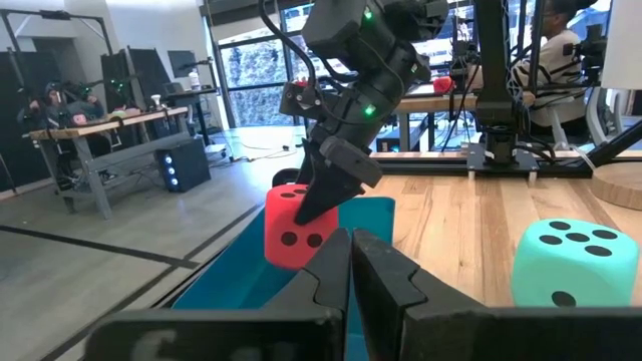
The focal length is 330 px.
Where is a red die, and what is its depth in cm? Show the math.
Position in the image: (295, 241)
Opposite edges: (266, 227), (337, 227)
Span in pixels = 337 - 266 = 71 px
Physical span ≈ 7.6 cm
Depth = focal length · physical span / span in pixels = 330 · 7.6 / 71 = 35.3 cm
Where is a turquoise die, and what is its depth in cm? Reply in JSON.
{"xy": [576, 257], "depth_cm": 26.2}
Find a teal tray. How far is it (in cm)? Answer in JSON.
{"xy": [242, 281], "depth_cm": 39.6}
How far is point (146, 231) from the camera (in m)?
2.664
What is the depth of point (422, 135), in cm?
281.4
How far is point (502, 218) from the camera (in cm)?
49.5
